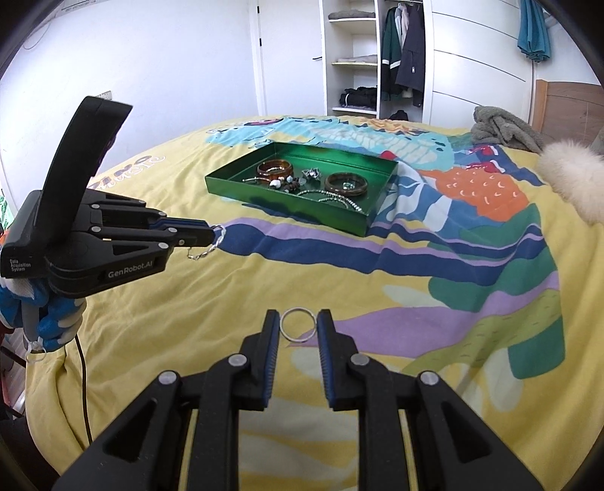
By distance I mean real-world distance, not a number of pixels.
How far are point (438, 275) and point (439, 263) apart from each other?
0.02m

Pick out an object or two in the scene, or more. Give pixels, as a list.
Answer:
- beaded chain (340, 200)
- small plain silver ring (298, 324)
- amber bangle (275, 167)

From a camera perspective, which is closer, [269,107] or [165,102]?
[165,102]

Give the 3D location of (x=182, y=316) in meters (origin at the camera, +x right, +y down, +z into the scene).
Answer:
(-0.120, 0.064, 0.210)

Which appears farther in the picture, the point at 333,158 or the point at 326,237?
the point at 333,158

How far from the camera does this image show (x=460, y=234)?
251 millimetres

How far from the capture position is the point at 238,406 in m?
0.07

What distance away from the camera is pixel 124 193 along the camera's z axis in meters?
0.47

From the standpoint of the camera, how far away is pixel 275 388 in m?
0.15

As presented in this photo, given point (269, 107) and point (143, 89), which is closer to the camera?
point (143, 89)

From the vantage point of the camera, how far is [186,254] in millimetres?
278

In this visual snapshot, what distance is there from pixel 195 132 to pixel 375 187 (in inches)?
40.80

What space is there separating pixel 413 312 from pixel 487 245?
0.511 ft

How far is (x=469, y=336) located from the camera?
0.486ft

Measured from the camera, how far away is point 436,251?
0.23m

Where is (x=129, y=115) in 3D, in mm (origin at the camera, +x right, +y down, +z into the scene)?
(-1354, -1110, 1220)

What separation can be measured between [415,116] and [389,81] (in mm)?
373

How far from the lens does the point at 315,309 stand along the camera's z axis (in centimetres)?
20.9
